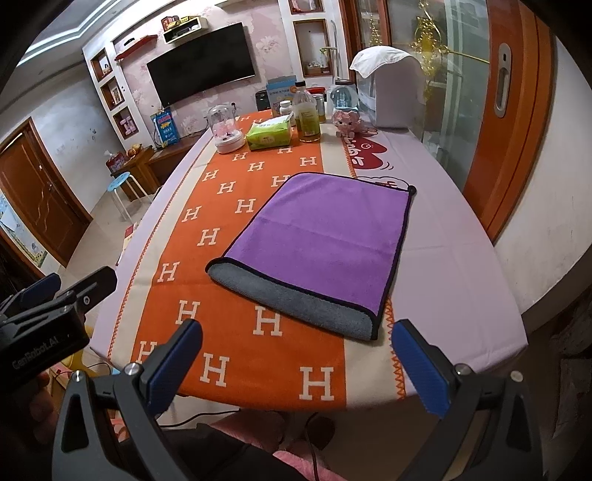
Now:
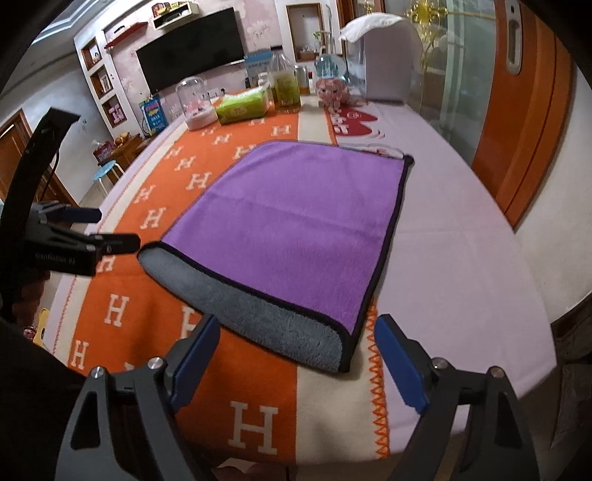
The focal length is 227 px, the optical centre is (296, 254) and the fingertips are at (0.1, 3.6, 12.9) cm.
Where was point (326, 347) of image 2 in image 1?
[362, 325]
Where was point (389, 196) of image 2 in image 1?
[397, 222]
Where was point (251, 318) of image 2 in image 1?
[312, 310]
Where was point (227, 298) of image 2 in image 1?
[293, 298]
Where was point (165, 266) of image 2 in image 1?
[236, 276]
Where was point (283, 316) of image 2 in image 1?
[333, 307]
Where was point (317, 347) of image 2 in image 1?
[357, 325]
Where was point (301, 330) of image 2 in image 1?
[346, 315]
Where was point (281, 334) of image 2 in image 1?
[333, 319]
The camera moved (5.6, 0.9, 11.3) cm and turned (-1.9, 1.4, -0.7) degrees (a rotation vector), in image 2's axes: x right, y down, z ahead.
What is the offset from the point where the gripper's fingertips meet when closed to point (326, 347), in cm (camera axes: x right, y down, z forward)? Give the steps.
Match in image 1: (362, 325)
Lens distortion: small
With the camera's turn undone = (362, 325) rotated by (1.9, -1.4, 0.7) degrees = (355, 317)
Shift in y = 317 - 347 = -30 px
Pixels from centre = 317 - 254 = 63 px
Depth = (focal length * move down - pixels from centre * move ahead) / shift = (227 * 0.9 - 63 * 11.3) / (-30) = (204.3 - 711.9) / (-30) = -507.6 / (-30) = 16.9 cm
Right of the camera ~ 2.3 cm
Down from the camera ~ 7.4 cm
From the fingertips = (right, down, depth) - fingertips = (2.3, 7.4, 16.9) - (0.1, 3.6, 12.9) = (2.2, 3.8, 4.0) cm
Would the fingertips close on that exact spot? no
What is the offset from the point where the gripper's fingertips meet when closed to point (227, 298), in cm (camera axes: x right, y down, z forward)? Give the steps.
Match in image 1: (293, 298)
Lens distortion: small
With the camera's turn undone = (293, 298) rotated by (1.9, -1.4, 0.7) degrees = (287, 290)
Shift in x = 287 - 227 = 60 px
Pixels from centre = 287 - 296 = -9 px
Depth = (focal length * move right - pixels from centre * move ahead) / shift = (227 * 5.6 - (-9) * 11.3) / 60 = (1271.2 - (-101.7)) / 60 = 1372.9 / 60 = 22.9 cm
Right of the camera ~ -7.3 cm
Down from the camera ~ 4.6 cm
From the fingertips = (right, down, depth) - fingertips = (-7.3, 4.6, 22.9) - (0.1, 3.6, 12.9) = (-7.4, 1.0, 10.0) cm
Would the fingertips close on that exact spot? no
